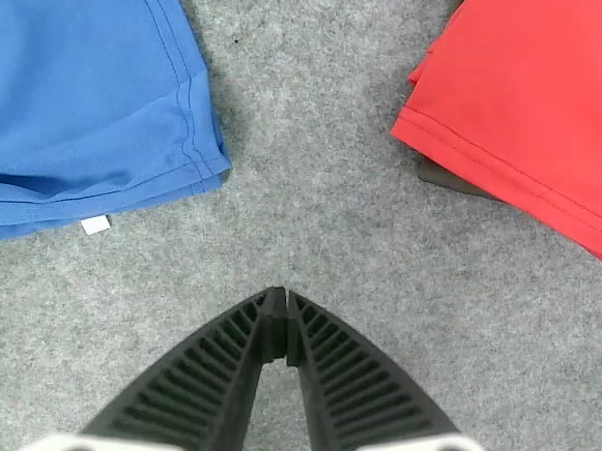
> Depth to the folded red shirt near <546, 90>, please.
The folded red shirt near <546, 90> sits about 24.0 centimeters away.
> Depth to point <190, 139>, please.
Point <190, 139> sits about 24.5 centimeters away.
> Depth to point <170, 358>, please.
Point <170, 358> sits about 9.7 centimeters away.
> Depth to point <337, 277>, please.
Point <337, 277> sits about 27.8 centimeters away.
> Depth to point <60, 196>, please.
Point <60, 196> sits about 25.0 centimeters away.
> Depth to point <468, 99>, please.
Point <468, 99> sits about 24.6 centimeters away.
